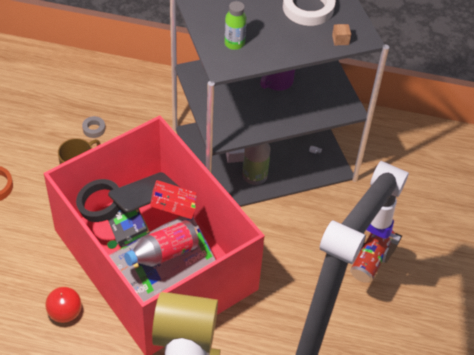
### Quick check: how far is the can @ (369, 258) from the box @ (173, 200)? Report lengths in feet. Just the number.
1.5

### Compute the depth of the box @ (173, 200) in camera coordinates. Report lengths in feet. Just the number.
6.6

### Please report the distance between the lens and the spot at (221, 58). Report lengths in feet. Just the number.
6.3

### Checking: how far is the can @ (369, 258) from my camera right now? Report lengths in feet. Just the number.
6.7

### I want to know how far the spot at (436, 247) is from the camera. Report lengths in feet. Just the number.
7.3

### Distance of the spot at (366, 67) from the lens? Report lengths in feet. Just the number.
7.8

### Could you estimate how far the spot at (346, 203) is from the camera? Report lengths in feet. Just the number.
7.5

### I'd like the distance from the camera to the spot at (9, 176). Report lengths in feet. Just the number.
7.4

